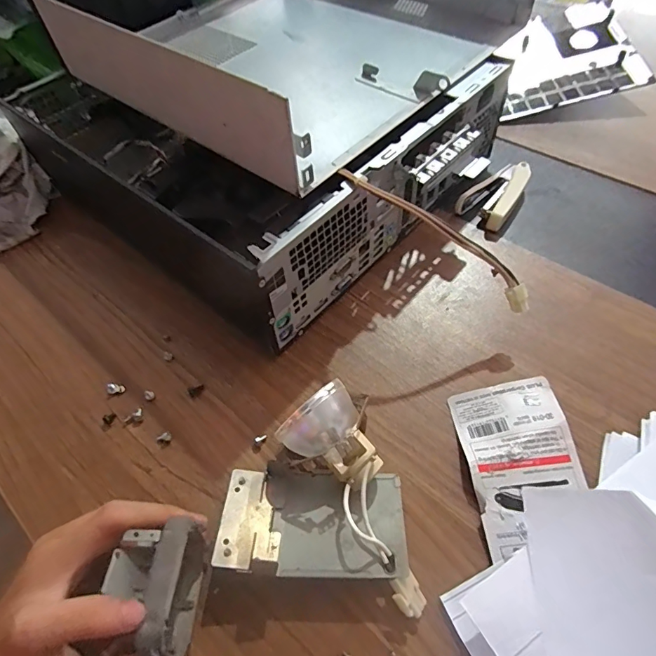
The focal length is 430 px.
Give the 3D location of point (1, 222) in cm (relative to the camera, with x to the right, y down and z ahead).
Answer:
(-33.4, -10.9, 44.0)

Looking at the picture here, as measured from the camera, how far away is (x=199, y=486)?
11.44 inches

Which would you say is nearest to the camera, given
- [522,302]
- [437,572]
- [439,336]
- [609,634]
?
[609,634]

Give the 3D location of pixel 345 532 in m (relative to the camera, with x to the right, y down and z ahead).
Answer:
(0.011, 0.122, 0.257)

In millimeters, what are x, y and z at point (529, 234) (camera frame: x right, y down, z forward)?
(196, -91, 422)

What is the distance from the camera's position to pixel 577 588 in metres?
0.221

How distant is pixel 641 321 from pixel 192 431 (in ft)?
1.186

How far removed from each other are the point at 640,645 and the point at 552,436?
0.110 meters

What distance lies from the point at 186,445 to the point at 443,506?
180 millimetres

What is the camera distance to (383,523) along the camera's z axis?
0.850 ft

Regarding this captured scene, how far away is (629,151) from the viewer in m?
0.490

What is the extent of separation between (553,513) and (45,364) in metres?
0.385

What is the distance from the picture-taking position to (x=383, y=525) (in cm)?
25.8

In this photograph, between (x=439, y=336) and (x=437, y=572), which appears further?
(x=439, y=336)

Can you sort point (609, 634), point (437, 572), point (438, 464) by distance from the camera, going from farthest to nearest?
point (438, 464)
point (437, 572)
point (609, 634)

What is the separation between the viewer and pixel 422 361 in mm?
337

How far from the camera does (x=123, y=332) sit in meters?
0.368

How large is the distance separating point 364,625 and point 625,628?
0.427 ft

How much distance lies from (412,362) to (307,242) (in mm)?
125

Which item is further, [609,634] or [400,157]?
[400,157]

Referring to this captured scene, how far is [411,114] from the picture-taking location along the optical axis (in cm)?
35.5

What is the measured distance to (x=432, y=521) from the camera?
10.62 inches
